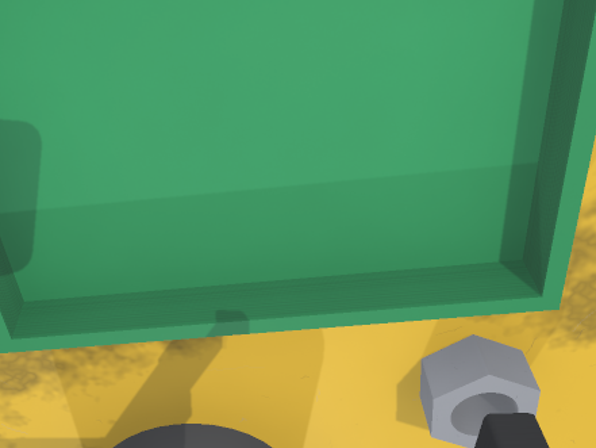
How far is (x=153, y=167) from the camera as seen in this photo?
225mm

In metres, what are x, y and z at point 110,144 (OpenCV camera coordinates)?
(-0.059, -0.025, 0.219)

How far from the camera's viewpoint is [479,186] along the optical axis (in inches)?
9.43

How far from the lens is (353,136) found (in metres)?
0.224

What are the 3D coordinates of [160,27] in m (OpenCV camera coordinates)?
(-0.039, -0.055, 0.198)

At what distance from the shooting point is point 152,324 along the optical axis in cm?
24.2

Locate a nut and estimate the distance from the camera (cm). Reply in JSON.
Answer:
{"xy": [470, 376], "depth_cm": 27.1}

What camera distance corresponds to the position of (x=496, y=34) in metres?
0.209

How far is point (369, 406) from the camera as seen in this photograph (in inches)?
12.04

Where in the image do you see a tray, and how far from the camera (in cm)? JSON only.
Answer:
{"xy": [247, 96], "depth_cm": 21.3}

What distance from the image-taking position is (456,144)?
229 mm

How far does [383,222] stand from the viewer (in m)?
0.245
